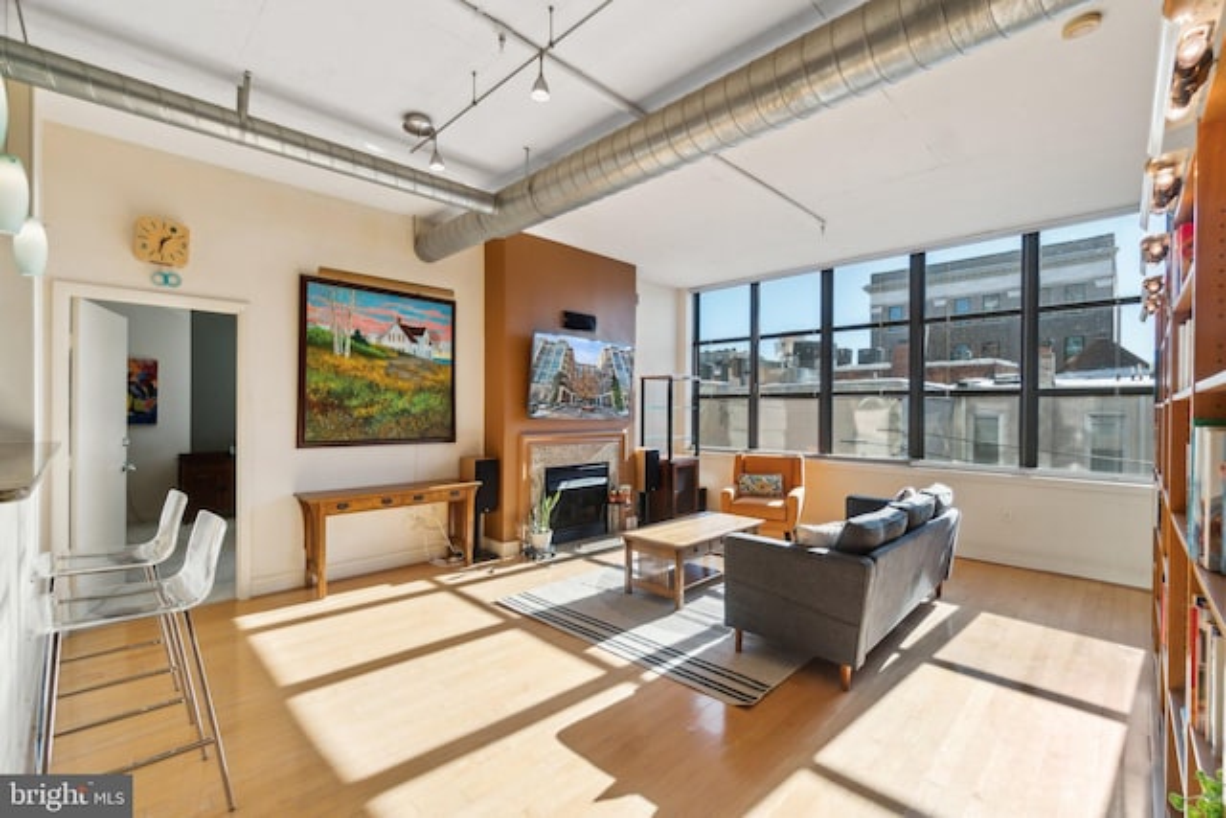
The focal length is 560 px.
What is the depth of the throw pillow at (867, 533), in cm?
302.1
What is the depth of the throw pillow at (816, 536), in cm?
316.4
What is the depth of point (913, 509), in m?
3.55
